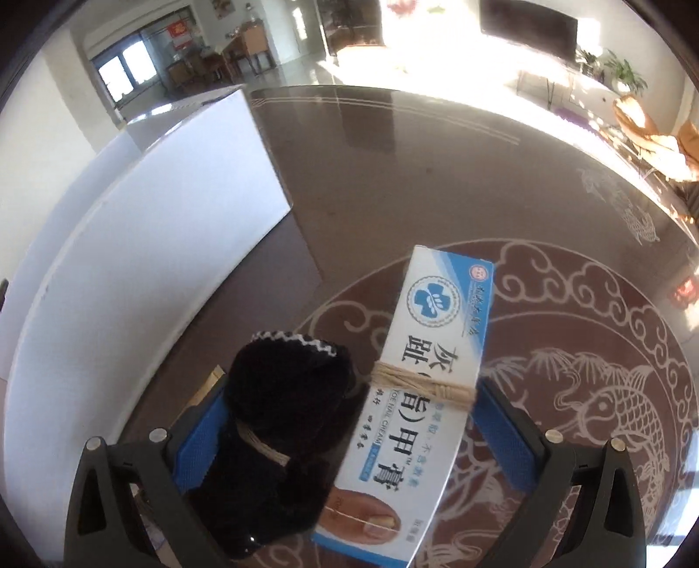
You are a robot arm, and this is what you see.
- Depth check: is the spot at column 460, row 289 in front of the spot at column 511, row 144 from the camera's point of view? (Y/N)
- Y
- Tell me how far into the scene the spot at column 501, row 414 sits, measured from the camera.
- 0.078 m
- I need the actual distance from the spot at column 511, row 144 to the spot at column 433, row 300, not the on-screen one.
- 0.224 m
- Which is at less depth: the spot at column 188, row 264 or the spot at column 433, row 300?
- The spot at column 433, row 300
- Looking at this photo, what's the depth of the spot at column 571, row 310?
- 0.124 m
